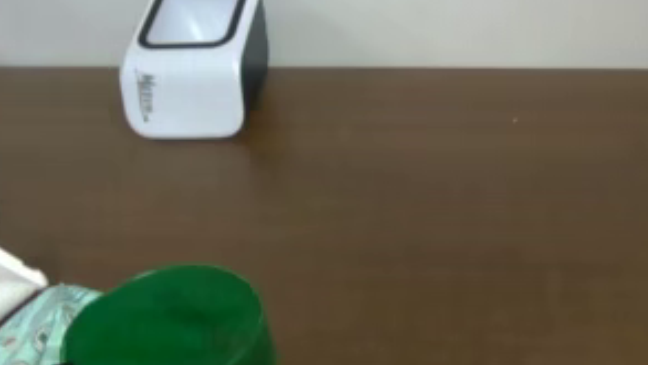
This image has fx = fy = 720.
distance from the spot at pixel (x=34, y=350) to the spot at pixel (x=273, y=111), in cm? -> 30.7cm
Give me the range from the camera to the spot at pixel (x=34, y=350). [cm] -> 31.0cm
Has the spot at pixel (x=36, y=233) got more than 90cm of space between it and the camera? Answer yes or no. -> No
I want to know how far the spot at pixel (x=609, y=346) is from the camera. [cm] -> 32.3cm
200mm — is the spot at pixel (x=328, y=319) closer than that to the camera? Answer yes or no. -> No
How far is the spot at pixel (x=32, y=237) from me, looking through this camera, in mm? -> 464mm
